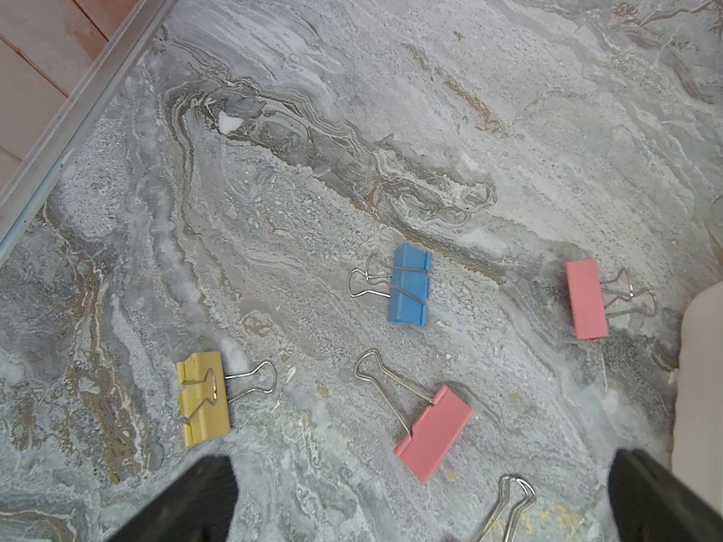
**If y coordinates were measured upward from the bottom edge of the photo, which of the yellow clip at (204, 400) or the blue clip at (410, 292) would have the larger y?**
the blue clip

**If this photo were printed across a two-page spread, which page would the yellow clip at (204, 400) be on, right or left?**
left

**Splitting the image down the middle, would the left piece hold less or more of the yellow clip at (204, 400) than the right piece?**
more

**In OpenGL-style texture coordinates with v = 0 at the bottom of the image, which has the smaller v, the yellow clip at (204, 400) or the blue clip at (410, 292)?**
the yellow clip

